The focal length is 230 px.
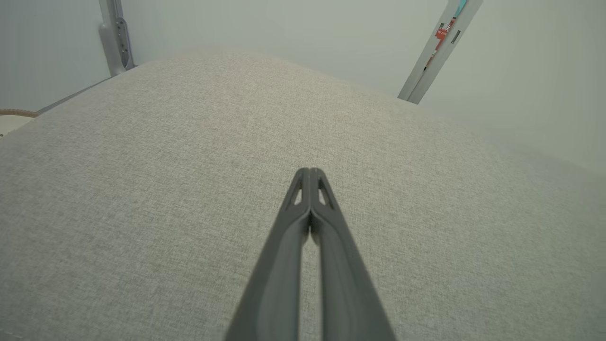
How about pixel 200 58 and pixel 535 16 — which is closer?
pixel 200 58

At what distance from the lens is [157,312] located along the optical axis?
5.19 inches

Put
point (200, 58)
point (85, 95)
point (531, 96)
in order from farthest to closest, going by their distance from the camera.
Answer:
point (531, 96) > point (200, 58) > point (85, 95)

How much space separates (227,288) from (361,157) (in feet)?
0.601

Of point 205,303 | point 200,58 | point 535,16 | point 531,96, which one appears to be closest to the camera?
point 205,303

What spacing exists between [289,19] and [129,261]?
731 mm

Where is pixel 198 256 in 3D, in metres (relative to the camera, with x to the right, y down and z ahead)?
(-0.070, 0.064, 0.155)

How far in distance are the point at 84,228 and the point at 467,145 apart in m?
0.457

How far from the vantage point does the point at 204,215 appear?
17.3cm

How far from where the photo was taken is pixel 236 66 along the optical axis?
0.373m

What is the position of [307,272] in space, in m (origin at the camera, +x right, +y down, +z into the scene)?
(0.004, 0.077, 0.162)

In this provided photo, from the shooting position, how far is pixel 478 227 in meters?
0.227

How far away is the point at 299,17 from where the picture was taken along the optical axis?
2.212 ft

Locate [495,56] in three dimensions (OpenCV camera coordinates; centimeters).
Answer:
(55.3, -30.4, 63.8)

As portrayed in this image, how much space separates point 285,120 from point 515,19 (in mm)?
733

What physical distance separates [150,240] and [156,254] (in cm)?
1.1

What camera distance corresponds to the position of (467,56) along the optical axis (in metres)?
0.654

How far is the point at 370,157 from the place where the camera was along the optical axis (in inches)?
10.38

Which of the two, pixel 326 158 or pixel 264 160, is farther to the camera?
pixel 326 158

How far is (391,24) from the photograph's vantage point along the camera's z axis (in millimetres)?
642

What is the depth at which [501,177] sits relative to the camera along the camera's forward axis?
30.6 cm

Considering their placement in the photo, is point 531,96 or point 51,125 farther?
point 531,96

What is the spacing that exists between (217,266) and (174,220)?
0.047m
